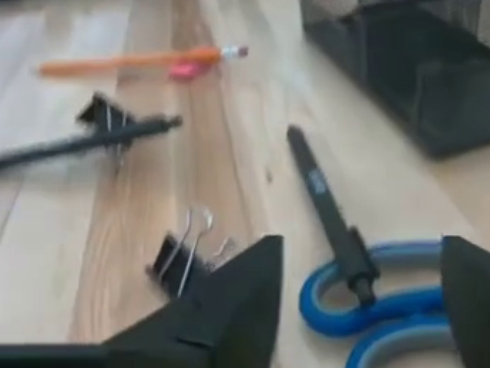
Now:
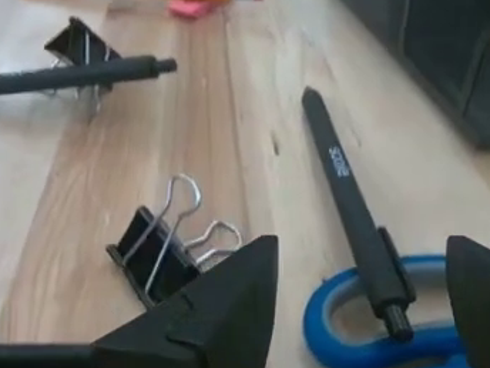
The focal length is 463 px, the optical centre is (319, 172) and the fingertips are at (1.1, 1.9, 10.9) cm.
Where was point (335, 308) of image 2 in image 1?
[323, 291]
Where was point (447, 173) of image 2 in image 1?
[409, 181]
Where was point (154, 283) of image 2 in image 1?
[184, 290]
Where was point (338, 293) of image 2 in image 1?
[323, 279]
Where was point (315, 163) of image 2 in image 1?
[300, 184]
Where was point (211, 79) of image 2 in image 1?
[211, 127]
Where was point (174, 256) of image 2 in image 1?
[197, 268]
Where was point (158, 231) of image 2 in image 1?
[183, 252]
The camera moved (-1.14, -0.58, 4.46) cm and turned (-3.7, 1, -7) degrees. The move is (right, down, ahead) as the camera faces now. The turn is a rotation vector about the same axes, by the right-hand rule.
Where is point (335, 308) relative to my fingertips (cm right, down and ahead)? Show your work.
Same point in image 1: (323, 291)
Lens distortion: small
Corrected for the turn = (323, 291) rotated by (3.7, -1, 7) degrees = (302, 259)
Parallax in y = 259 − 308 = -49 px
Pixels from centre = 259 − 172 = 87 px
Depth = (focal length × move down − pixels from centre × move ahead) / parallax = (463 × (-0.58) − 87 × 4.46) / (-49) = (-268.54 − 388.02) / (-49) = -656.56 / (-49) = 13.4 cm
Right of the camera = (x − centre x) × depth / focal length = (335 − 319) × 13.4 / 463 = 0.5 cm
Down from the camera = (y − centre y) × depth / focal length = (308 − 172) × 13.4 / 463 = 3.9 cm
Offset = (right, down, depth) − fingertips = (0.5, 3.9, 13.4) − (1.1, 1.9, 10.9) = (-0.6, 2.0, 2.5) cm
Between the fingers? no
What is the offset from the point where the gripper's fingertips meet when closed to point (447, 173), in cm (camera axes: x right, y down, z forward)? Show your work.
Same point in image 1: (409, 181)
Lens distortion: small
Corrected for the turn = (409, 181) rotated by (3.7, -1, 7) degrees = (401, 162)
Parallax in x = 401 − 447 = -46 px
Pixels from centre = 401 − 319 = 82 px
Depth = (focal length × move right − pixels from centre × move ahead) / parallax = (463 × (-1.14) − 82 × 4.46) / (-46) = (-527.82 − 365.72) / (-46) = -893.54 / (-46) = 19.4 cm
Right of the camera = (x − centre x) × depth / focal length = (447 − 319) × 19.4 / 463 = 5.4 cm
Down from the camera = (y − centre y) × depth / focal length = (173 − 172) × 19.4 / 463 = 0.0 cm
Offset = (right, down, depth) − fingertips = (5.4, 0.0, 19.4) − (1.1, 1.9, 10.9) = (4.3, -1.9, 8.5) cm
Between the fingers? no
